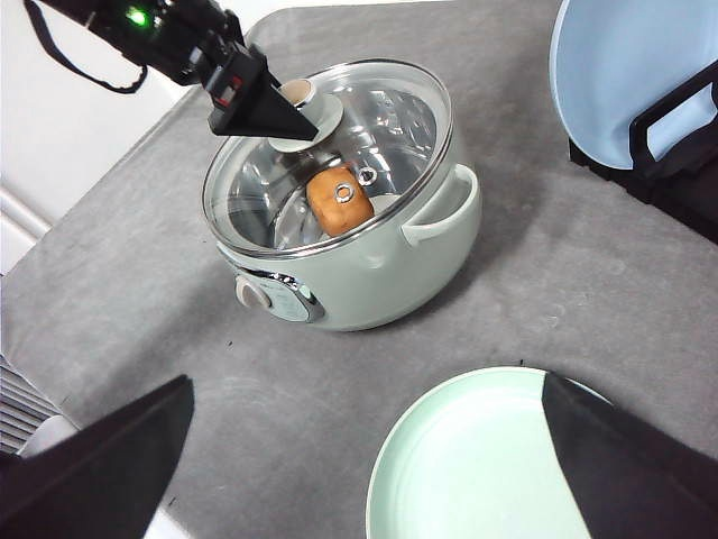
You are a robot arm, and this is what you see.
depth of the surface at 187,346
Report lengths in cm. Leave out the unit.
55.9

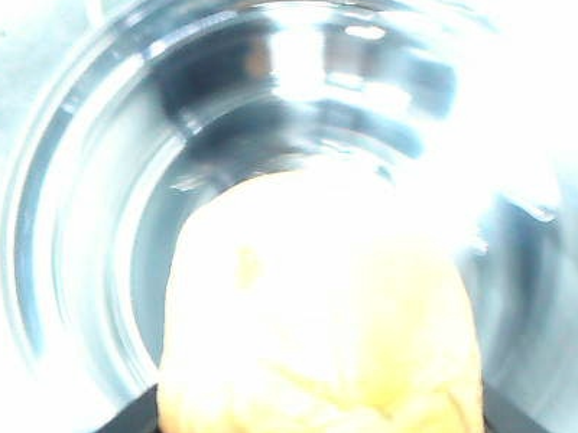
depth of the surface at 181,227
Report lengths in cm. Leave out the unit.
34.0

